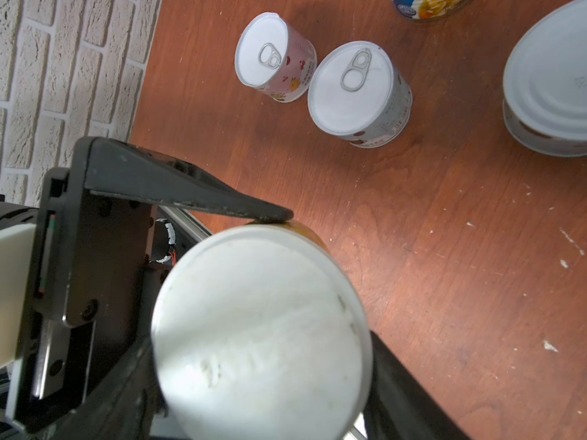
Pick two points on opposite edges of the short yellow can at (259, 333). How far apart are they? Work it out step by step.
True size ≈ 6.4 cm
Edges: (151, 333), (370, 333)
Apparent size = 370 − 151 = 219 px
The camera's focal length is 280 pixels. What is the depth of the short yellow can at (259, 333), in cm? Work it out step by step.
Depth = focal length × true size / apparent size = 280 × 6.4 / 219 = 8.2 cm
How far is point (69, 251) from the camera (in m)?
0.110
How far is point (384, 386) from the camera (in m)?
0.073
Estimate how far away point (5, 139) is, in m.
0.546
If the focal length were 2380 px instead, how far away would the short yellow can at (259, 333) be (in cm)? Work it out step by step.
Depth = focal length × true size / apparent size = 2380 × 6.4 / 219 = 69.6 cm
